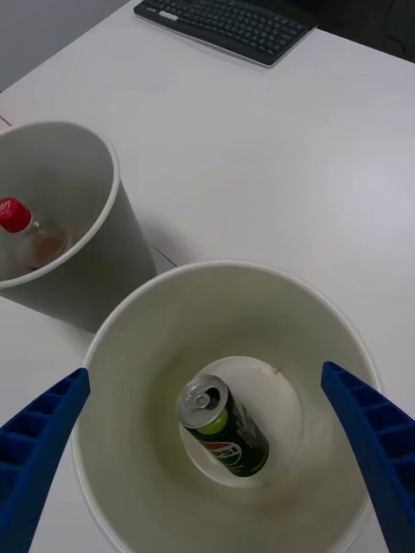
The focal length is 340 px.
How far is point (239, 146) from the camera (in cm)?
62.8
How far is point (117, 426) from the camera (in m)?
0.28
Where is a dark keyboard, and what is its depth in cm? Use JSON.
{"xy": [261, 35], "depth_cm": 74.1}
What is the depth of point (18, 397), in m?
0.48
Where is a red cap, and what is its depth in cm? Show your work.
Location: (17, 216)
Edges: (15, 200), (15, 232)
Size in the image = 232 - 200 = 32 px
True size ≈ 3.4 cm
Distance from the camera = focal length × true size / size in the image = 340 × 3.4 / 32 = 36.1 cm
